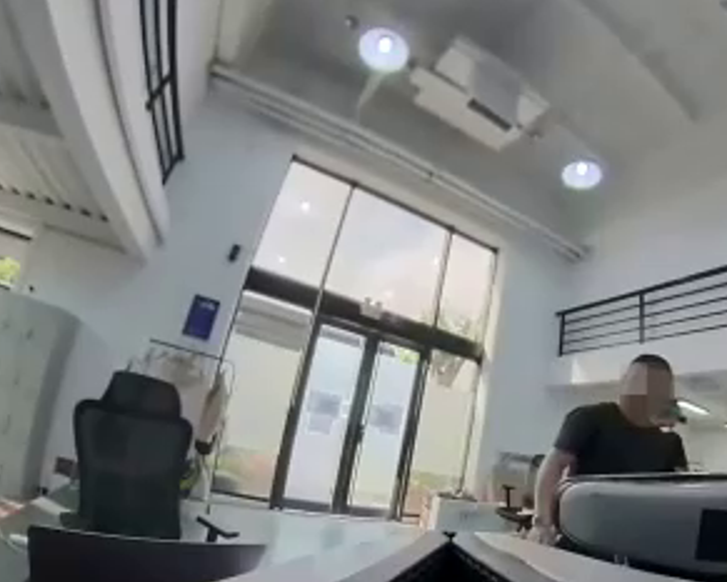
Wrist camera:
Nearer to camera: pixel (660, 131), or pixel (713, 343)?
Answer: pixel (713, 343)
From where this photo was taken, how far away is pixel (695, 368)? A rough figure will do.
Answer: 3.2 m
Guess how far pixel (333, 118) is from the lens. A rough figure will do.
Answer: 4.7 m
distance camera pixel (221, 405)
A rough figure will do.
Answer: 3.4 m
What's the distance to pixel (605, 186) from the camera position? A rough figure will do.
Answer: 5.5 m
